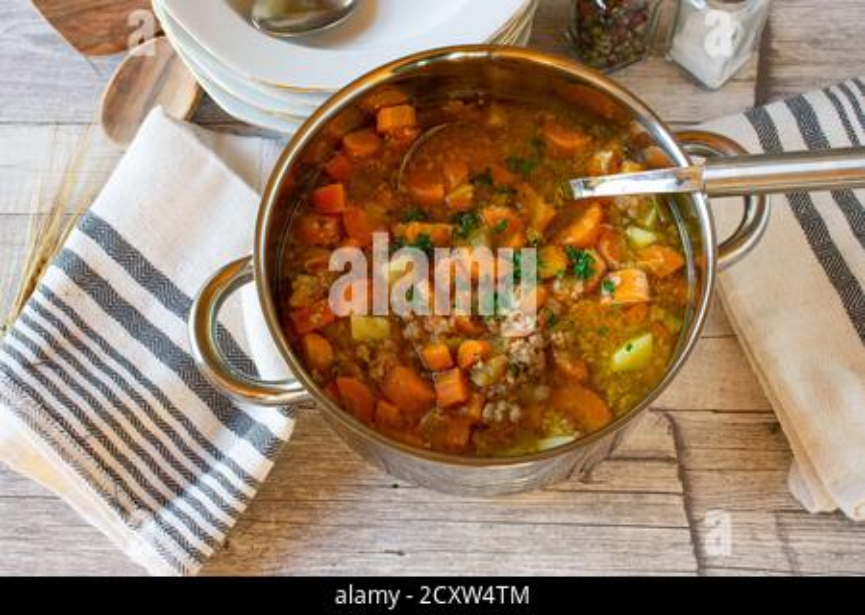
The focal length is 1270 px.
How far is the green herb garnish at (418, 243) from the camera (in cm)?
67.3
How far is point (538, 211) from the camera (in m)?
0.682
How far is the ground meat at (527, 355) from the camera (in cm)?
64.5
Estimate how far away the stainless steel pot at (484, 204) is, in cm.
63.8
